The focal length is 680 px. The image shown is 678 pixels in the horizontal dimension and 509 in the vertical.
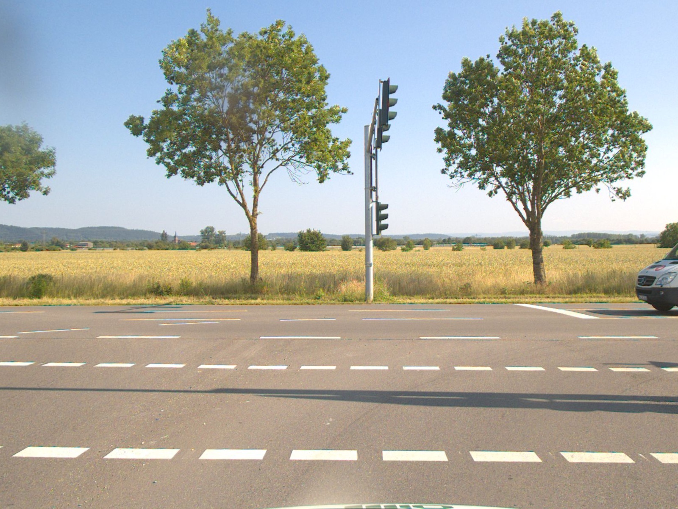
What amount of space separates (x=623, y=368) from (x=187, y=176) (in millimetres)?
29327

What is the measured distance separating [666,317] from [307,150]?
21.1 metres

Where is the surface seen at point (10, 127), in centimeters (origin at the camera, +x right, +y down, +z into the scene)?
(-1734, -638, 3670)

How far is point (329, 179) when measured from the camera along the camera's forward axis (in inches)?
1371

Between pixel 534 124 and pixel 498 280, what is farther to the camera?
pixel 498 280

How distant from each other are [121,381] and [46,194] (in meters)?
31.5

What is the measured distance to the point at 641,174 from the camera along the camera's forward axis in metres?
32.4

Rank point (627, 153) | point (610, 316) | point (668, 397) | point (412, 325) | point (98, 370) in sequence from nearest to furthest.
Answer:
point (668, 397)
point (98, 370)
point (412, 325)
point (610, 316)
point (627, 153)

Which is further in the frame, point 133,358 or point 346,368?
point 133,358

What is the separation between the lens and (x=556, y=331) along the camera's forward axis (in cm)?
1370

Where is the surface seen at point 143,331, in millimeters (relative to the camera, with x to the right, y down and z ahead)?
(-3967, 1482, 14045)

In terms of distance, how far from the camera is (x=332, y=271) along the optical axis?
41458 mm

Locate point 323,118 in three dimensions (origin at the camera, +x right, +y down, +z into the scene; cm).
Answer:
(-68, -578, 3060)

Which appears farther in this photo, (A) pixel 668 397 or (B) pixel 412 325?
(B) pixel 412 325

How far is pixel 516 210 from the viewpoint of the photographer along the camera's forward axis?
3427 centimetres

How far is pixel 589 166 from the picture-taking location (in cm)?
3072

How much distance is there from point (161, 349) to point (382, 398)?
5.09m

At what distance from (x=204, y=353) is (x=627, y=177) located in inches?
1009

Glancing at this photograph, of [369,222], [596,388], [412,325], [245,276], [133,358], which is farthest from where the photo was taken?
[245,276]

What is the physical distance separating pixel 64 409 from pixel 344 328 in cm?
816

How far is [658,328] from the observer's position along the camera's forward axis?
46.2 ft

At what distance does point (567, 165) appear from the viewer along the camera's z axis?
3310cm

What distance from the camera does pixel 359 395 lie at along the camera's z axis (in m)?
7.46
